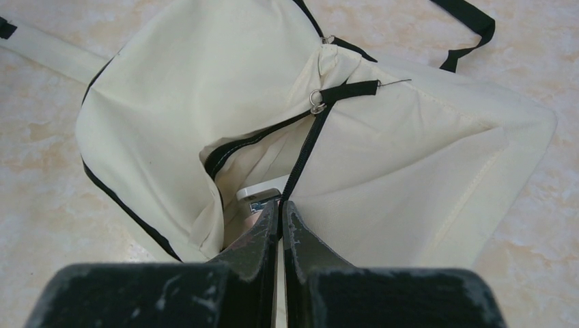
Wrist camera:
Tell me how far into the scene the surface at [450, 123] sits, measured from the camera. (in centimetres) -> Around 24.5 cm.
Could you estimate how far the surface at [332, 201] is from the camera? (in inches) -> Around 9.3 in.
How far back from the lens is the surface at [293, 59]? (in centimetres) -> Around 26.5 cm.
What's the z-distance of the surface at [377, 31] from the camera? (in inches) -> Around 17.2 in.
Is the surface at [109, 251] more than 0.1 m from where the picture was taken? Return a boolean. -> True
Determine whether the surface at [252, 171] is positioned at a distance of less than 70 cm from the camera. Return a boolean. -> True
